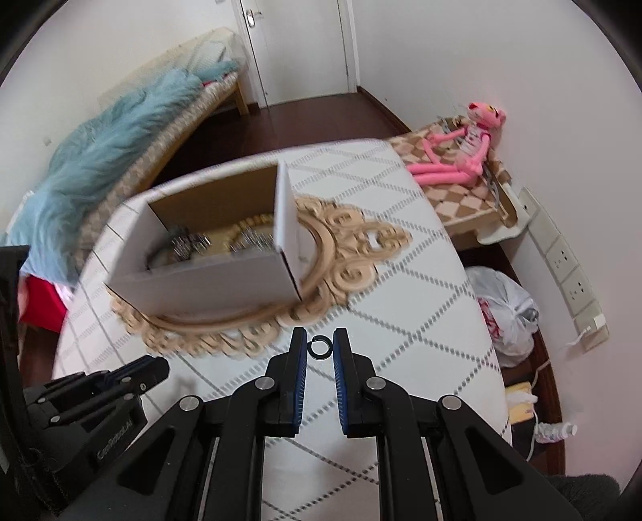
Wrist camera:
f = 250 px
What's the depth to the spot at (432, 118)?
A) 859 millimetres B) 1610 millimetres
A
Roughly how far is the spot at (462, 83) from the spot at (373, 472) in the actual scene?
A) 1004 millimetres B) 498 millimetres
A
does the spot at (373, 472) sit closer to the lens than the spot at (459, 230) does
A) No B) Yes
B
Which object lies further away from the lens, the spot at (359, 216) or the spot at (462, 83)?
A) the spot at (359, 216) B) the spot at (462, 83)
B
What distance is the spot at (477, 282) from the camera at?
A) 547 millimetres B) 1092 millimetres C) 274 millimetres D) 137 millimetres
A
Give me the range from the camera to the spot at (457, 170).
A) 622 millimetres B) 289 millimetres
A
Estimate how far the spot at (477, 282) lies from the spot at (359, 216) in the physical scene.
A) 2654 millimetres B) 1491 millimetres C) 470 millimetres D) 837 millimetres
C
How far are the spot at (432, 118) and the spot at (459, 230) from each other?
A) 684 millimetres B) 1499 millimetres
A
